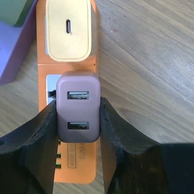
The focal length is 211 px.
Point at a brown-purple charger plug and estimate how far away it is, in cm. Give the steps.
Position in the image: (79, 107)
Edges: (56, 107), (99, 107)
Apparent span = 99 - 56 = 43 px
Physical span: about 2.5 cm
Distance = focal length * physical span / apparent span = 211 * 2.5 / 43 = 12.3 cm
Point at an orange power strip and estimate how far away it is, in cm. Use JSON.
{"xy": [73, 163], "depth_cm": 16.6}
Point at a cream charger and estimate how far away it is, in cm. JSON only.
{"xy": [69, 32], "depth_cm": 11.8}
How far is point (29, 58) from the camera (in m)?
0.20
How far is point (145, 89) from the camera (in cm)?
18.7
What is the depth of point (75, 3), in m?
0.12
